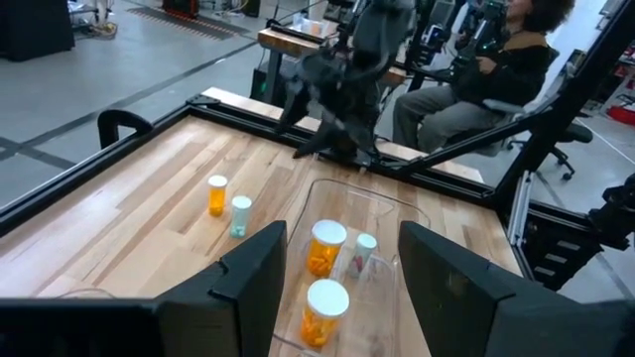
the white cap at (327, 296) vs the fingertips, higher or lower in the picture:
lower
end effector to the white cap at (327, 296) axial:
182 mm
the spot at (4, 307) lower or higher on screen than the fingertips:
lower
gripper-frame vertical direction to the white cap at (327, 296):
down
